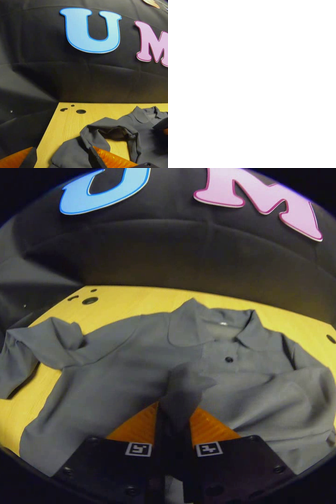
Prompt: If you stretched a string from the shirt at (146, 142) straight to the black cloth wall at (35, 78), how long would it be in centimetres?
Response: 61.1 cm

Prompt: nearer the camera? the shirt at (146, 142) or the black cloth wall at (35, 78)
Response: the shirt

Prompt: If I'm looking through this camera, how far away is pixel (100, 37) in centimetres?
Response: 50.5 cm

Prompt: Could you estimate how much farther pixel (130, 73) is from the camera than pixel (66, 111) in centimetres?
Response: 8.4 cm

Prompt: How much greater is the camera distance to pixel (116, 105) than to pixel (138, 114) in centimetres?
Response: 13.4 cm

